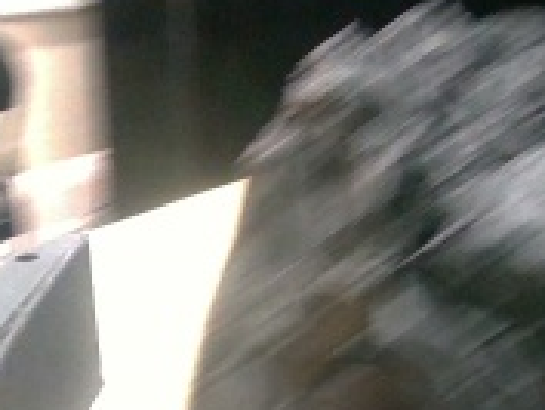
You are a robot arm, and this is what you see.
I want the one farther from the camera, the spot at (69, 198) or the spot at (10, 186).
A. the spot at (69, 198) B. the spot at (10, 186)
A

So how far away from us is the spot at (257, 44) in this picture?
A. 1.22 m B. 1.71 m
B

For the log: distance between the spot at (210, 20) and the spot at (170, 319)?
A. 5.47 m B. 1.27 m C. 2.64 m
B

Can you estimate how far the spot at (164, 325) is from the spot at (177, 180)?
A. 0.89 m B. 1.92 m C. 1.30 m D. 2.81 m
C

